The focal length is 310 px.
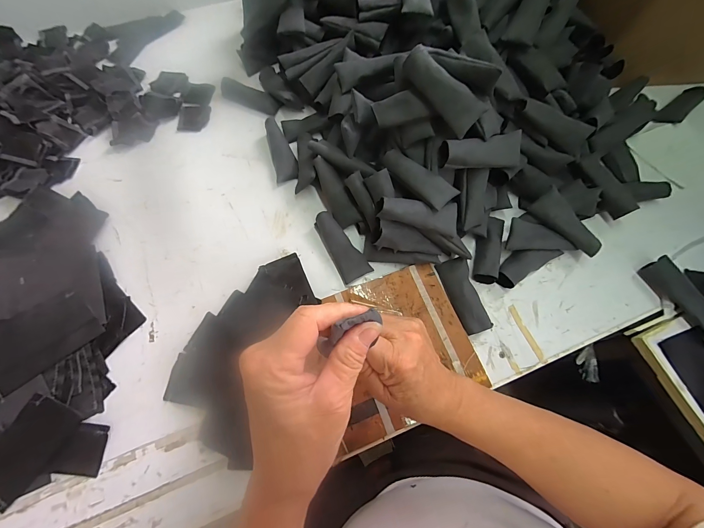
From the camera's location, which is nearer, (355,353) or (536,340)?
(355,353)

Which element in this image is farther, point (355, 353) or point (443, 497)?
point (443, 497)

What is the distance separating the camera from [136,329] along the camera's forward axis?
1.291 ft

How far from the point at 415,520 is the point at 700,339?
0.424 meters

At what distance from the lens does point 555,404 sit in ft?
2.529

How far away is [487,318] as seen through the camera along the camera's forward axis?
397 millimetres

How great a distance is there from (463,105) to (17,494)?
64.4cm

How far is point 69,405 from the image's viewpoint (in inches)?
13.47

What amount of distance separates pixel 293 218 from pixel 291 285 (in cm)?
11.6

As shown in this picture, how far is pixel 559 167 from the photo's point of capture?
0.439 meters

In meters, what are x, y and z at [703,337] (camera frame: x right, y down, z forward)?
(0.449, 0.094, 0.392)

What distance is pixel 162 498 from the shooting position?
13.10 inches

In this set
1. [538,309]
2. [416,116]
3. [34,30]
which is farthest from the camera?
[34,30]

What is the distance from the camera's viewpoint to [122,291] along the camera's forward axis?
1.335ft

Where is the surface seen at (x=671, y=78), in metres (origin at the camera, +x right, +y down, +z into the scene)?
(0.746, -0.432, 0.714)

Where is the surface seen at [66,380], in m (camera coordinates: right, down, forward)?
(-0.331, 0.135, 0.355)

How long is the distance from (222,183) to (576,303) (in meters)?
0.545

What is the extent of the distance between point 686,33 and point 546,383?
0.835 metres

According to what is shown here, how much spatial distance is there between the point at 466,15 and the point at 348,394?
49.9cm

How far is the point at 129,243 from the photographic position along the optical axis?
0.440 meters

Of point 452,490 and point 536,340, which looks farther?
point 536,340

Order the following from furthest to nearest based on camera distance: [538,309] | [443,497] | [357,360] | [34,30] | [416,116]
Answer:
1. [34,30]
2. [538,309]
3. [416,116]
4. [443,497]
5. [357,360]

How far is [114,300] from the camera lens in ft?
1.305
